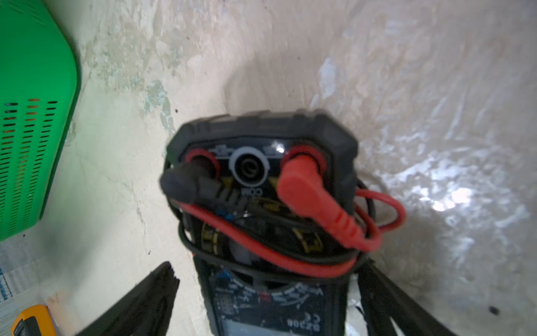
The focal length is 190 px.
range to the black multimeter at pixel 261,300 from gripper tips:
0.013m
